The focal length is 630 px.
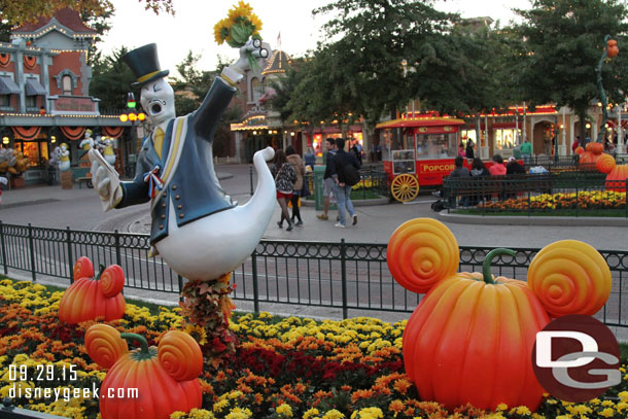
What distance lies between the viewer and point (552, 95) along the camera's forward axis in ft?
83.9

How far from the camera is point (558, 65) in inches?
982

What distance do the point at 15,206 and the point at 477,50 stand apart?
60.5ft

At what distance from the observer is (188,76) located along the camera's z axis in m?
53.1

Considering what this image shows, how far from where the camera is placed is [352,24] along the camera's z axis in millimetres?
23688

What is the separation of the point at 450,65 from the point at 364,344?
19.5 m

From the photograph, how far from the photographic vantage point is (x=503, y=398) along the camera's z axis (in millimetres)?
3893

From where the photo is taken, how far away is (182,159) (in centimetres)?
491

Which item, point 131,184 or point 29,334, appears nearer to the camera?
point 131,184

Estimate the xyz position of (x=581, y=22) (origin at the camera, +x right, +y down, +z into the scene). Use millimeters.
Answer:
(10800, -7575, 25375)

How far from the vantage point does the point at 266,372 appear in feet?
16.9

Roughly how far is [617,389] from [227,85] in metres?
3.71

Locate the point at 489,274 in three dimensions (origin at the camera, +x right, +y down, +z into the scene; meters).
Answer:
(1.15, 0.42, 4.11)

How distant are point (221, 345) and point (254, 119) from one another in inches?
1817

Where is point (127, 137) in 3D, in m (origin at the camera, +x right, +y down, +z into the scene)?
(-11.44, -4.41, 38.44)

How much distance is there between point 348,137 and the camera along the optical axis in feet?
161

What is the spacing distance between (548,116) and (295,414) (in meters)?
51.5

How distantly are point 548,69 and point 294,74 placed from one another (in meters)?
21.8

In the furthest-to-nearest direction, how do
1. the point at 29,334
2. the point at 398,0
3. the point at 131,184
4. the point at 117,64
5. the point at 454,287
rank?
the point at 117,64 → the point at 398,0 → the point at 29,334 → the point at 131,184 → the point at 454,287

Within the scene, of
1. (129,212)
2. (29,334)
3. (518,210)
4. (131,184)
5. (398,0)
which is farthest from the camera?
(398,0)

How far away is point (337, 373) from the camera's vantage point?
4.95 meters

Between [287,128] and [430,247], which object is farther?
[287,128]

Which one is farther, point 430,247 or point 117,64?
point 117,64
